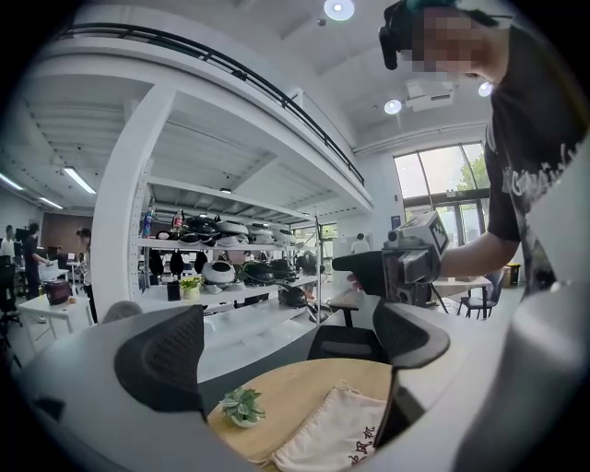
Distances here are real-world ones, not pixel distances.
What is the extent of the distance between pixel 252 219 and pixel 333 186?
1682mm

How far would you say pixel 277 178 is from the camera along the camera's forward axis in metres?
2.723

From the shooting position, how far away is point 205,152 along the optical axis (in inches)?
67.14

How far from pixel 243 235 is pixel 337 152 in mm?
3213

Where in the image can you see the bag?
[343, 432]

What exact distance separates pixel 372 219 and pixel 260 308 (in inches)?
168.26

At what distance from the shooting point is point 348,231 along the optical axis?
4832mm

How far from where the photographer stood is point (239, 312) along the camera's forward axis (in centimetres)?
151.6

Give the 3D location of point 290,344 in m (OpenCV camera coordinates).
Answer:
(-0.082, 1.270, 1.428)

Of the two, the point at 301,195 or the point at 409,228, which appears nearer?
the point at 409,228

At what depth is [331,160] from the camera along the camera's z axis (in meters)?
2.174

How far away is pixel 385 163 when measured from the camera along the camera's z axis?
4.075 m

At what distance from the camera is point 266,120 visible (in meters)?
1.254

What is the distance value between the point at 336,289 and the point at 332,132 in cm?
496.2

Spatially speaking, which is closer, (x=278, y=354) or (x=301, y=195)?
(x=278, y=354)

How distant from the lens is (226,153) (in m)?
1.826

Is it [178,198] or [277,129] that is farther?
[277,129]

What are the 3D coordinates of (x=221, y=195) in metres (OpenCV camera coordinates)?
(-0.617, -0.343, 1.027)
